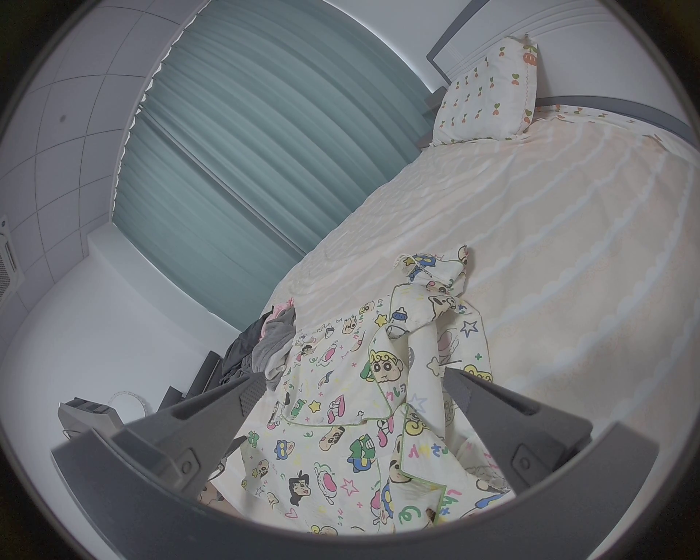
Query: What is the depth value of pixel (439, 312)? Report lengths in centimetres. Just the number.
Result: 21
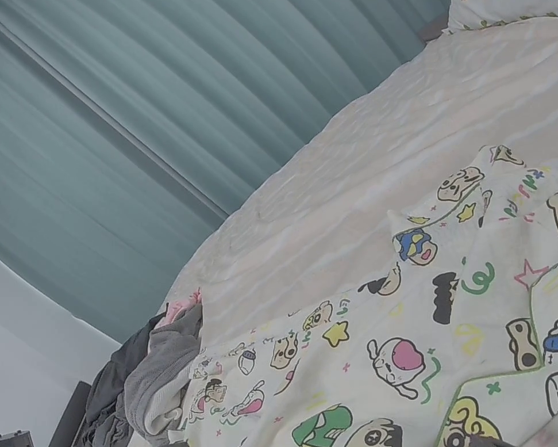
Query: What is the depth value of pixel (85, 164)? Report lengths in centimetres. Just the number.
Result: 164
